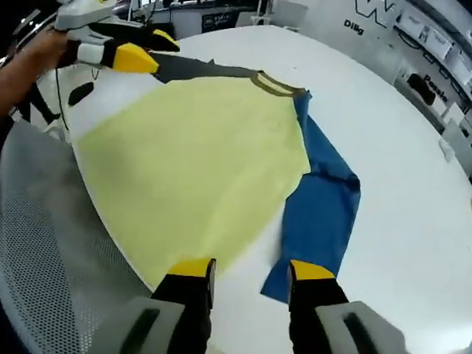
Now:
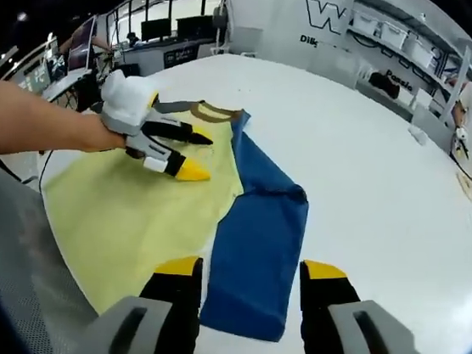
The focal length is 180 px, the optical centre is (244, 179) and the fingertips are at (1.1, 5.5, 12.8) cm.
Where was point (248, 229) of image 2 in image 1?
[312, 207]
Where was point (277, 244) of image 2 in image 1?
[334, 225]
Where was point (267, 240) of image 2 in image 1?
[327, 220]
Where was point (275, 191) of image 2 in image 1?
[335, 176]
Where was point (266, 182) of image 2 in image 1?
[330, 166]
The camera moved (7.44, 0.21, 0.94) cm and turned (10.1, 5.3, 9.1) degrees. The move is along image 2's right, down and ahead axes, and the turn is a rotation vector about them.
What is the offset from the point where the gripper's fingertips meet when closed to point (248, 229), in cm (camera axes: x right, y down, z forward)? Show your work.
Same point in image 1: (312, 207)
Lens distortion: too large to triangulate
Estimated depth: about 21.8 cm
Right of the camera = (x - centre x) * depth / focal length = (248 - 244) * 21.8 / 180 = 0.5 cm
Down from the camera = (y - centre y) * depth / focal length = (229 - 179) * 21.8 / 180 = 6.1 cm
Offset = (right, down, depth) - fingertips = (0.5, 6.1, 21.8) - (1.1, 5.5, 12.8) = (-0.6, 0.6, 9.0) cm
Between the fingers? no
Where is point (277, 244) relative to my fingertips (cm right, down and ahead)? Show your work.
Same point in image 1: (334, 225)
Lens distortion: too large to triangulate
Estimated depth: about 20.8 cm
Right of the camera: about 4.0 cm
Down from the camera: about 7.9 cm
Offset = (right, down, depth) - fingertips = (4.0, 7.9, 20.8) - (1.1, 5.5, 12.8) = (2.9, 2.4, 8.0) cm
Between the fingers? no
